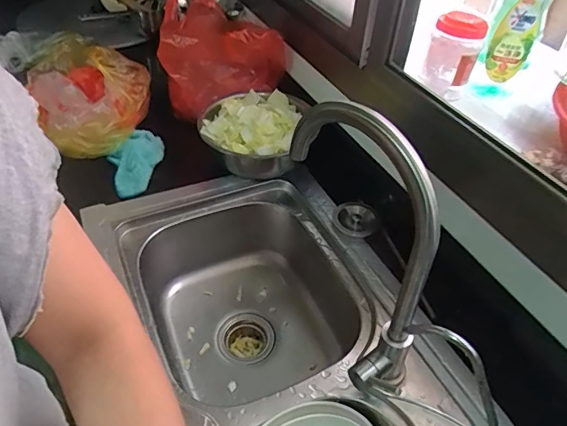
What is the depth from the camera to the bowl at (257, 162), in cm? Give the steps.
Opposite edges: (207, 108), (309, 108)
Real size parallel to the image plane ≈ 20.5 cm
Size in pixels = 309 − 207 = 102 px
Focal length ≈ 450 px
Depth = focal length × real size / size in pixels = 450 × 20.5 / 102 = 90.4 cm
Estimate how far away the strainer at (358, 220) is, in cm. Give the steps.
Opposite edges: (332, 220), (379, 220)
Real size parallel to the image plane ≈ 8.5 cm
Size in pixels = 379 − 332 = 47 px
Depth = focal length × real size / size in pixels = 450 × 8.5 / 47 = 81.4 cm
